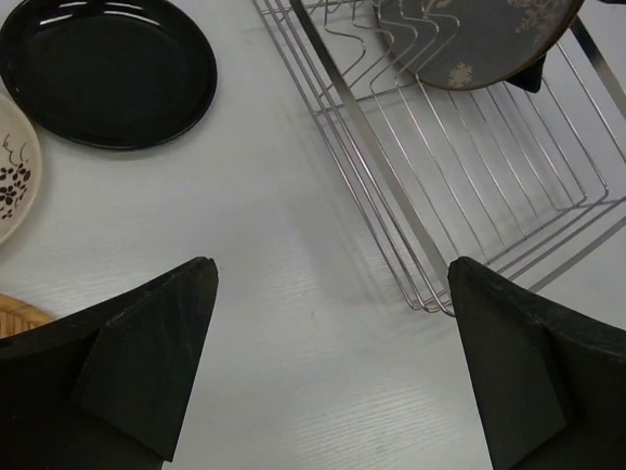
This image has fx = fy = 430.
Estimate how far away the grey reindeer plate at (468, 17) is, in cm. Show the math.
Real size ≈ 18.7 cm
Edge pixels: (378, 20), (571, 20)
Apparent size = 571 − 378 = 193 px
Depth = focal length × real size / apparent size = 430 × 18.7 / 193 = 41.7 cm
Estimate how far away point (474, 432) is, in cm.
37.4
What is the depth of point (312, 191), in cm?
38.0
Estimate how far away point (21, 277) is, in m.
0.278
